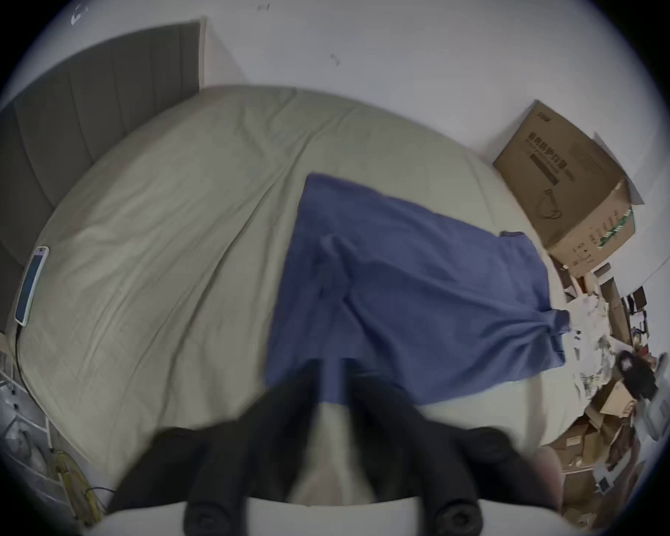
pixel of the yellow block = Not in frame.
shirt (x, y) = column 418, row 289
